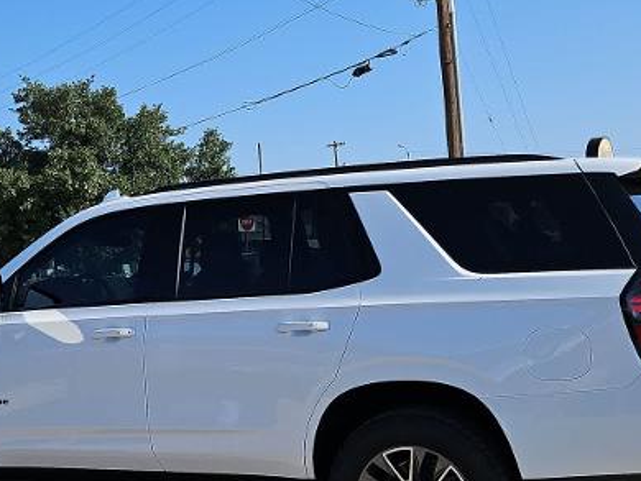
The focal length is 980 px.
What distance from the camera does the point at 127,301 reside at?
4984 mm

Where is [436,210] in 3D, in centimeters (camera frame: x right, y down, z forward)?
(53, -13, 455)

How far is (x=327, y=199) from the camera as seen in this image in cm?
478

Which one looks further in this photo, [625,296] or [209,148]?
[209,148]

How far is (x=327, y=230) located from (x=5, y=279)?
1871mm

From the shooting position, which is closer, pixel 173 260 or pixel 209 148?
pixel 173 260

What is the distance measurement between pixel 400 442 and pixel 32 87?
93.2 feet

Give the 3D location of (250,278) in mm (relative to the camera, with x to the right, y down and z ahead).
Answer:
(-344, 186, 4782)

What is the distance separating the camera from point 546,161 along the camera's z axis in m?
4.48

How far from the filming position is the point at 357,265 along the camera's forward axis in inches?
180

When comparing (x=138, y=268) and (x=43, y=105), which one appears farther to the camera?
(x=43, y=105)

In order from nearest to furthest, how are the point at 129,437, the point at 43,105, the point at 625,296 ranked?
the point at 625,296, the point at 129,437, the point at 43,105

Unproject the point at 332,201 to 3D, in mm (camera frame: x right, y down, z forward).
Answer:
(58, -190, 4765)

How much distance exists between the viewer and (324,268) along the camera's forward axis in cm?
465

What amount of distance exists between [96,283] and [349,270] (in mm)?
1432

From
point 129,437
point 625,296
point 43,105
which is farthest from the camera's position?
point 43,105

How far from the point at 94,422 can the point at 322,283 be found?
4.66ft

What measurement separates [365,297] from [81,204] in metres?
25.6

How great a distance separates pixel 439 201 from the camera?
4566mm

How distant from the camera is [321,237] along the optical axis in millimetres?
4716

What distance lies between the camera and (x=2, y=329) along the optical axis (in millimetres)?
5187

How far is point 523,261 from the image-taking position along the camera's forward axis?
4322 millimetres

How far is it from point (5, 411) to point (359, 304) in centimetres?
209
